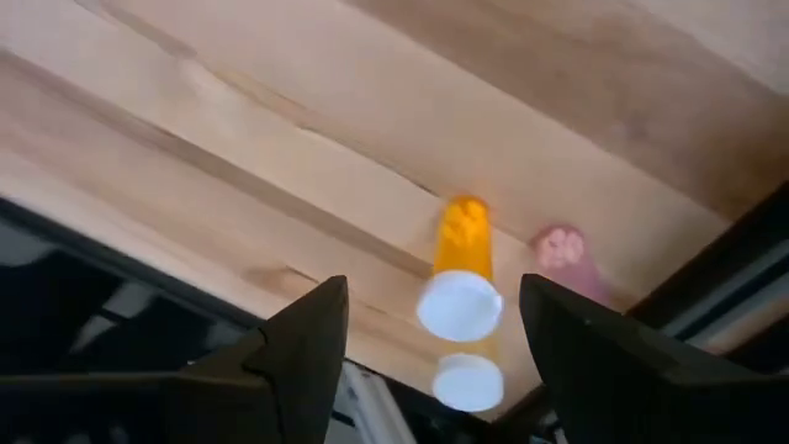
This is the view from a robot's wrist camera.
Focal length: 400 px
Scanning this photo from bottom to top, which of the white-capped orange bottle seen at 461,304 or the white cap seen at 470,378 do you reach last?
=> the white-capped orange bottle
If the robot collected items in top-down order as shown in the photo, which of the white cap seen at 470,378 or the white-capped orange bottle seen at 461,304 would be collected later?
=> the white cap
